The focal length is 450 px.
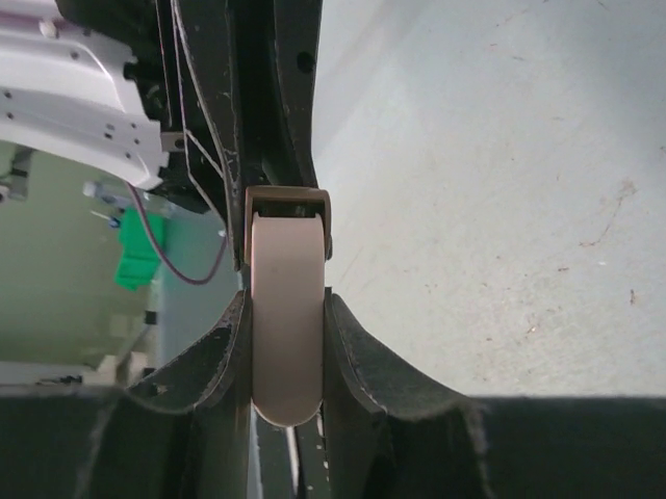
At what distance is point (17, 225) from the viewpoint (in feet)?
4.539

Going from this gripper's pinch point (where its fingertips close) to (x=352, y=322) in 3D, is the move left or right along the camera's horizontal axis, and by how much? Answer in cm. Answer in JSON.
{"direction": "right", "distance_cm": 1.9}

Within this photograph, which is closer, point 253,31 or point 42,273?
point 253,31

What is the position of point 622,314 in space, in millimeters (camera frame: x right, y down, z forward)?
(145, 33, 237)

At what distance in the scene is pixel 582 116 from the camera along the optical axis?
0.893ft

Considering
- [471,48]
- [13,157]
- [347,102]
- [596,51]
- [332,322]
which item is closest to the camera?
[332,322]

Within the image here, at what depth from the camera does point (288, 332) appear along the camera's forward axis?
0.432 ft

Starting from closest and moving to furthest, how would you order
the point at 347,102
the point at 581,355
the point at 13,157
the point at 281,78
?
1. the point at 281,78
2. the point at 581,355
3. the point at 347,102
4. the point at 13,157

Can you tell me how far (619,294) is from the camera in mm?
240

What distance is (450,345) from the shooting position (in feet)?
1.044

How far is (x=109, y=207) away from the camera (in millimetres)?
998

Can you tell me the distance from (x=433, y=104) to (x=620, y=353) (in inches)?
8.97

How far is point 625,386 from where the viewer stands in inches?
9.08

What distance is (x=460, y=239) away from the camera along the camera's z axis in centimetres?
32.7

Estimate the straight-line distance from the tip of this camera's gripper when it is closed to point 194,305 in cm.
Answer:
64.0

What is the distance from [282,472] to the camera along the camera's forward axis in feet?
1.458

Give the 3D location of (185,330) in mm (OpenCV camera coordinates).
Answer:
(-255, 139, 754)

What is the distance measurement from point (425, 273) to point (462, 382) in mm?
83

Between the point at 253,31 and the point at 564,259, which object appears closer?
the point at 253,31

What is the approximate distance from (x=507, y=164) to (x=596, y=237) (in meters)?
0.078

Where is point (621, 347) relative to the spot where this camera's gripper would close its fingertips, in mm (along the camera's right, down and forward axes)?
(158, 32, 86)

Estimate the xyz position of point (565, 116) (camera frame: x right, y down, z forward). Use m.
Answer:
(0.139, -0.080, 0.280)

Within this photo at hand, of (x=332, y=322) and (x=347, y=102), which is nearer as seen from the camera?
(x=332, y=322)

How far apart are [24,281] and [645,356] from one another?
1820mm

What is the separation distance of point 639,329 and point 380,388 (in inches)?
8.28

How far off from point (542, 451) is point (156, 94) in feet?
1.075

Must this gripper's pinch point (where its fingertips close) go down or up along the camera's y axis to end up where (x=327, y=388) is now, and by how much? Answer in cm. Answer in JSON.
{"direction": "down", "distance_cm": 1.8}
